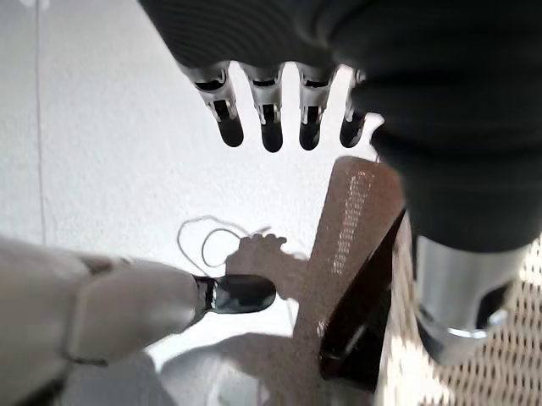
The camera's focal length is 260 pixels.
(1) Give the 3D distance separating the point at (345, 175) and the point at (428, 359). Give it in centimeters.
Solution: About 42.3 cm
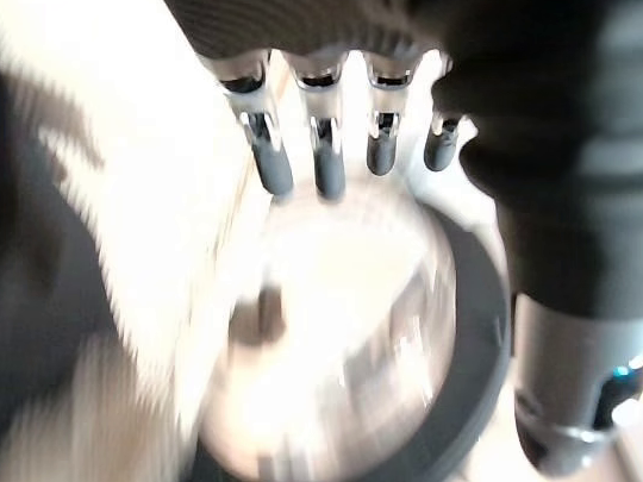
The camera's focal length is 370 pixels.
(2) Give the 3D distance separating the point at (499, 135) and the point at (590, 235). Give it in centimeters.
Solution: About 2.1 cm
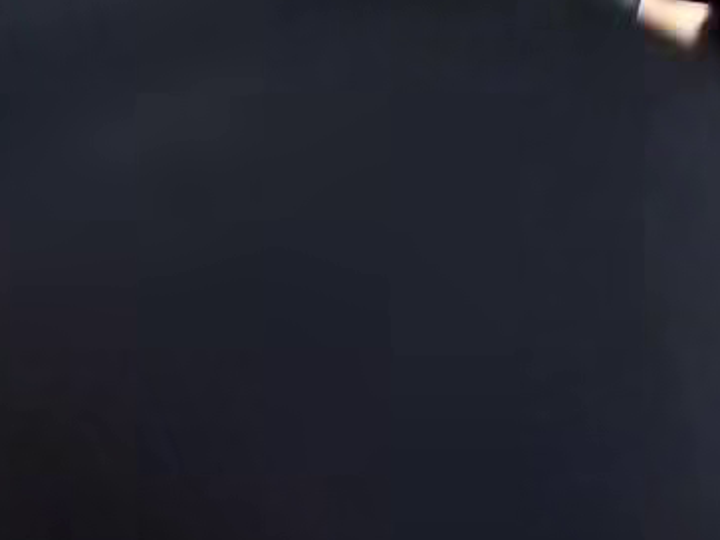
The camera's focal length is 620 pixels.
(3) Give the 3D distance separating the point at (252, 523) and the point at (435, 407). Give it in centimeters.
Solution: About 2.7 cm
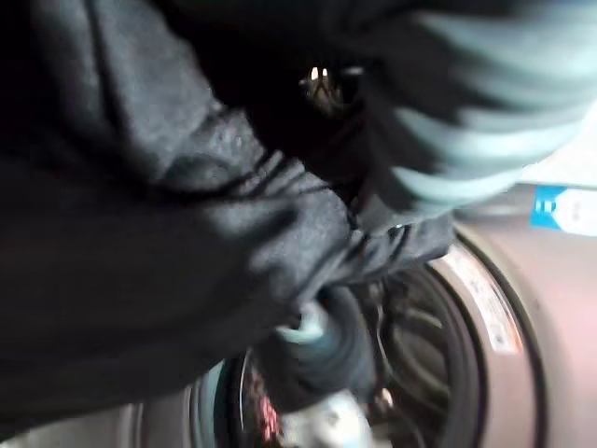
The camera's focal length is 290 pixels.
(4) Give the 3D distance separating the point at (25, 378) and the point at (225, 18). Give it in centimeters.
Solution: About 14.2 cm
